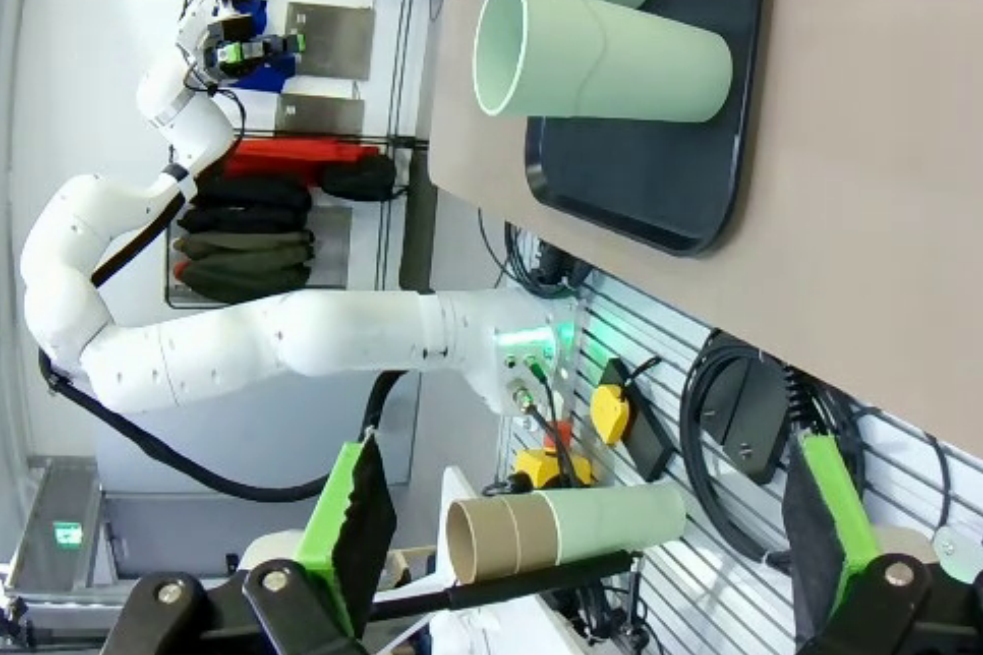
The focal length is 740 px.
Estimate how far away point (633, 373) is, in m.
0.841
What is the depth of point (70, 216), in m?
0.828
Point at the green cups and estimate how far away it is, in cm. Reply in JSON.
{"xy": [607, 55], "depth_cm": 43.5}
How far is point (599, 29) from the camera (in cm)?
43.0
